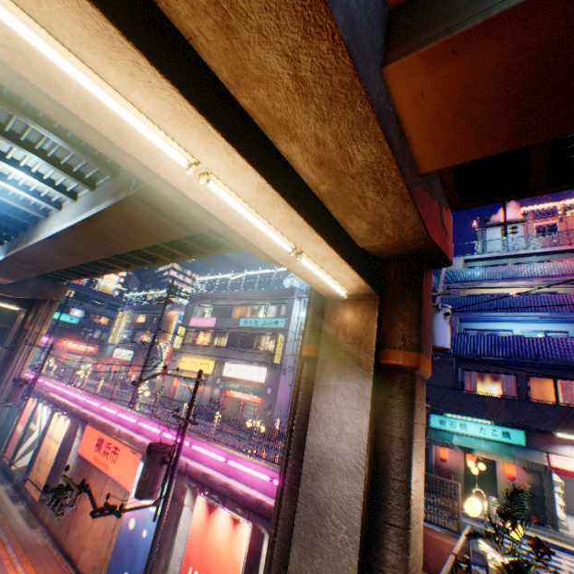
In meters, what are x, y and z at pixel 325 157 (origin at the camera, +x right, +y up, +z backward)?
(0.57, 1.90, -4.29)

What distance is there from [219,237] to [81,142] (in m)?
5.45

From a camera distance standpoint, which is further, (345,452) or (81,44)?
(345,452)

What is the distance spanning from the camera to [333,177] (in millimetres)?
4650

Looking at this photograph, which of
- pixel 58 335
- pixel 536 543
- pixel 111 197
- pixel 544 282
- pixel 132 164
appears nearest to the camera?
pixel 536 543

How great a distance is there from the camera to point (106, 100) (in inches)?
123

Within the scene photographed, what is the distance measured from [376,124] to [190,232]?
7046 mm

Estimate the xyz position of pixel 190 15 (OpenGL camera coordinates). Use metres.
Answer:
(-0.96, 2.70, -2.88)

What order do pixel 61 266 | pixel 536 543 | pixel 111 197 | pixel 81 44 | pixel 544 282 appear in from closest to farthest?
pixel 81 44 → pixel 536 543 → pixel 111 197 → pixel 61 266 → pixel 544 282

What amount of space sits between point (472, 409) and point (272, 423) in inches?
542

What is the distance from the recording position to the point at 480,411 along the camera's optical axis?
15272mm

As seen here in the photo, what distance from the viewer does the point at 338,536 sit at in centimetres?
597

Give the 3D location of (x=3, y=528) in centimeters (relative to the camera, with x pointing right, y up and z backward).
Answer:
(-1560, -1328, -1622)

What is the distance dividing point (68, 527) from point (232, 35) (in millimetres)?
22783

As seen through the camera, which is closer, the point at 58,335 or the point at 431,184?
the point at 431,184

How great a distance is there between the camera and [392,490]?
19.9 feet

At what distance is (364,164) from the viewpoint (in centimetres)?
427

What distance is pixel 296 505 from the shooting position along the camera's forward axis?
704 centimetres

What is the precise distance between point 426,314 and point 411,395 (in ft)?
6.97

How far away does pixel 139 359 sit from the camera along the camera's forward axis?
43.5 meters

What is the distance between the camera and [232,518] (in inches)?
381

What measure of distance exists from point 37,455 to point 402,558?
25651mm

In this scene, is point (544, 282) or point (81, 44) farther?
point (544, 282)
